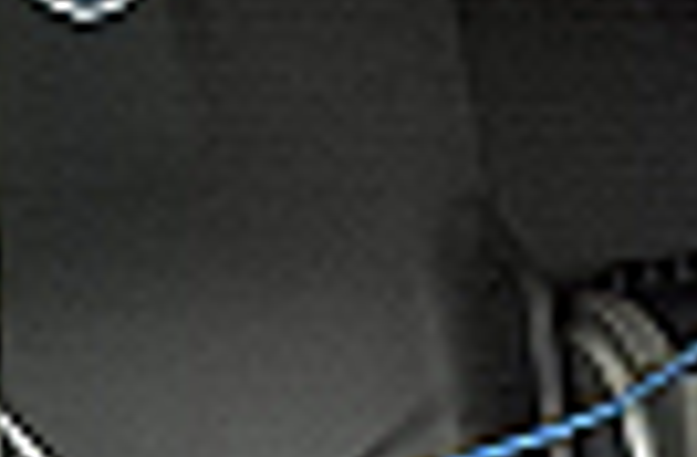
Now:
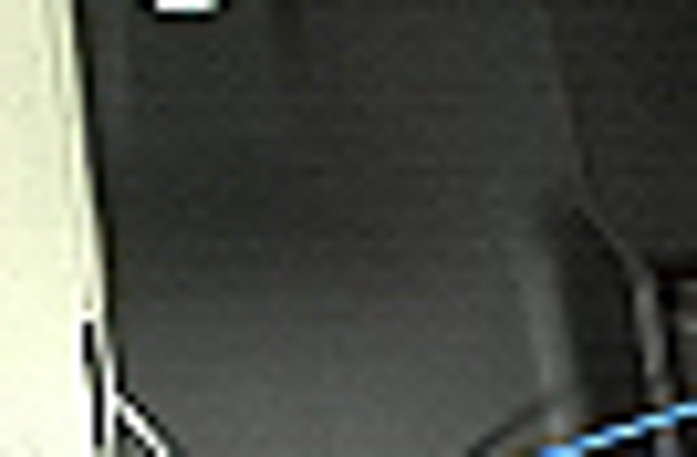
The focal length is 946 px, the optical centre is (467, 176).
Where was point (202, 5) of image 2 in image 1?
[97, 13]
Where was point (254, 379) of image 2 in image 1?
[146, 391]
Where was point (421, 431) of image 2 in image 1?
[315, 443]
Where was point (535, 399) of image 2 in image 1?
[427, 406]
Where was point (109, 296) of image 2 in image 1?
out of view
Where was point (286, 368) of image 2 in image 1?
[178, 380]
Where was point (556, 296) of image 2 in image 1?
[454, 308]
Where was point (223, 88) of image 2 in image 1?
[121, 95]
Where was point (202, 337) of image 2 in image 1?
[93, 348]
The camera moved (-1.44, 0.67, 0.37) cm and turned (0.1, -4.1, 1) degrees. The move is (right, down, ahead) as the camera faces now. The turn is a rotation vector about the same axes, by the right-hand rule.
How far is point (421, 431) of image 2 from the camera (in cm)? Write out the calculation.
Same point in image 1: (315, 443)
Lens distortion: small
With the camera's turn undone = (315, 443) rotated by (-0.1, 4.1, -1) degrees = (388, 444)
Shift in x = 388 - 421 = -33 px
Pixels from centre = 388 - 467 = -79 px
Depth = (focal length * move right - pixels from centre * move ahead) / shift = (946 * (-1.44) - (-79) * 0.37) / (-33) = (-1362.24 - (-29.23)) / (-33) = -1333.01 / (-33) = 40.4 cm
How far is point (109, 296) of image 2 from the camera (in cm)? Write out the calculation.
Same point in image 1: out of view, so can't triangulate
Depth by eye ≈ 39.6 cm
